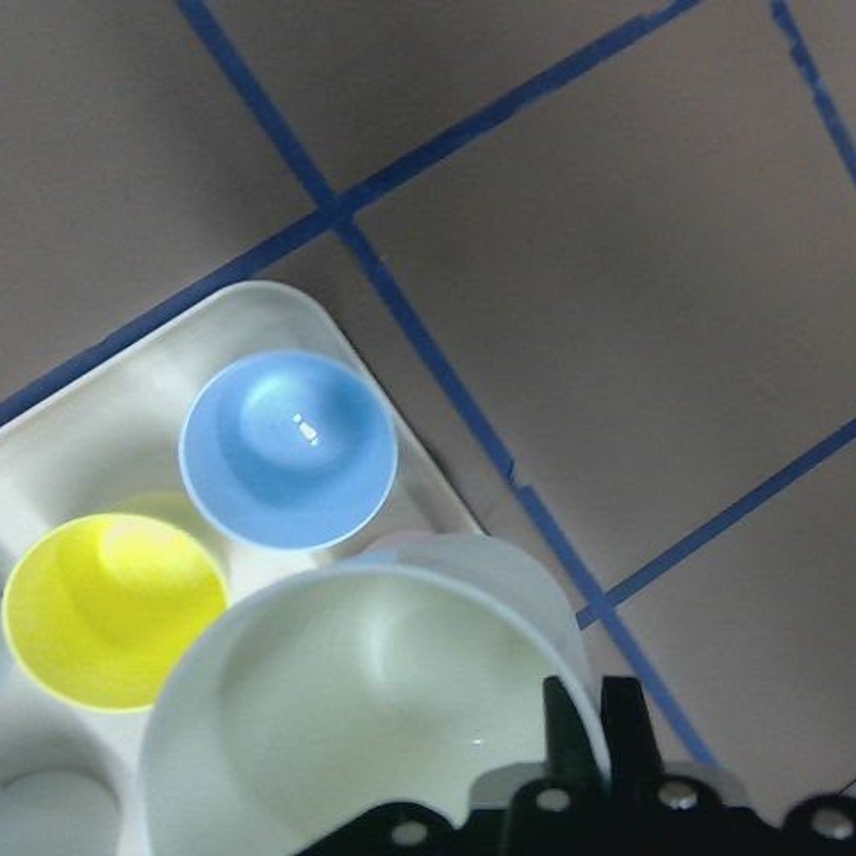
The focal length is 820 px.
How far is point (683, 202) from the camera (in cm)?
40.1
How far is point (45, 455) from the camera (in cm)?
35.3
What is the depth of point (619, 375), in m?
0.41
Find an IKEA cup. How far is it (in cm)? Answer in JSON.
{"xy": [286, 444], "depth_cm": 36.2}
